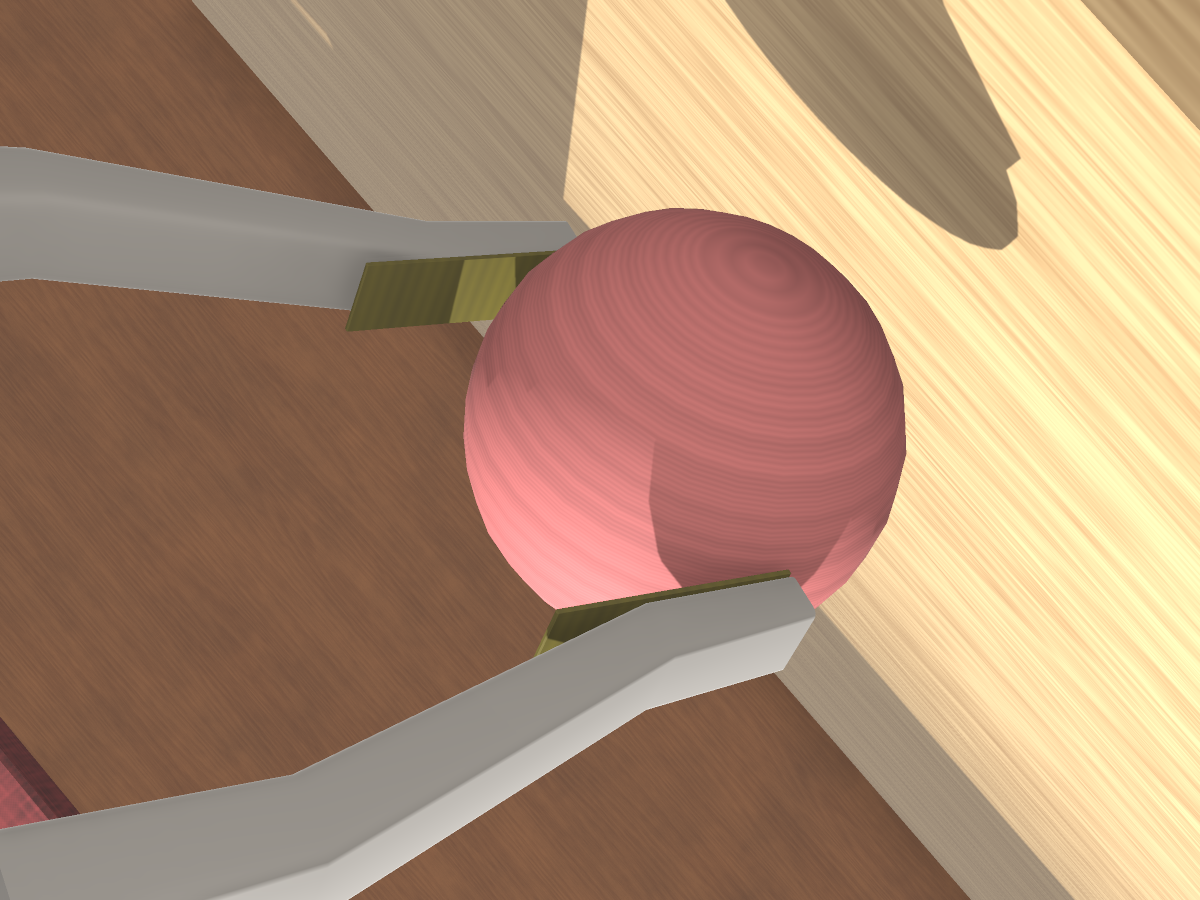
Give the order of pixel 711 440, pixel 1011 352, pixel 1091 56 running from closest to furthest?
pixel 1091 56 → pixel 711 440 → pixel 1011 352

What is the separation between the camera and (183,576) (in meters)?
1.472

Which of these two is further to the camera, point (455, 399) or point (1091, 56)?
point (455, 399)

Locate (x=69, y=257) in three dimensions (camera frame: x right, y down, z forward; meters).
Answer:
(-0.077, -0.028, 0.291)

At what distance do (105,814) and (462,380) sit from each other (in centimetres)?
127.6

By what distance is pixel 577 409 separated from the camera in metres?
0.275

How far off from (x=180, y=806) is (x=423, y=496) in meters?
1.262

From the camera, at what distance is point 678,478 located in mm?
272

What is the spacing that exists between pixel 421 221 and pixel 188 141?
1.245 meters

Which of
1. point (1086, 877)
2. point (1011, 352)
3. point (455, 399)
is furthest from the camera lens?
point (455, 399)

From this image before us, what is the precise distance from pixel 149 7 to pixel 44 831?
138.6 cm

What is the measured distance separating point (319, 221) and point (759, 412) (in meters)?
0.075

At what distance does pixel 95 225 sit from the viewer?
0.287 meters

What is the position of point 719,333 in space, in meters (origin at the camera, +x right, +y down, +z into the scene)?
(0.016, -0.016, 0.274)

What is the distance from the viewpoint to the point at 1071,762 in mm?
614

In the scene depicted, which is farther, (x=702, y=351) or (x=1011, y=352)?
(x=1011, y=352)

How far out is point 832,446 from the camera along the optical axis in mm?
278

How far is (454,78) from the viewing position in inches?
26.18

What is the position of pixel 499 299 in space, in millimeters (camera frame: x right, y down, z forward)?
(-16, -24, 316)

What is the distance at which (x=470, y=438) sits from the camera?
294mm

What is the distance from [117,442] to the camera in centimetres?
148.2

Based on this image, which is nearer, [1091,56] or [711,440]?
[1091,56]

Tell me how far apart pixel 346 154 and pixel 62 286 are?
30.0cm
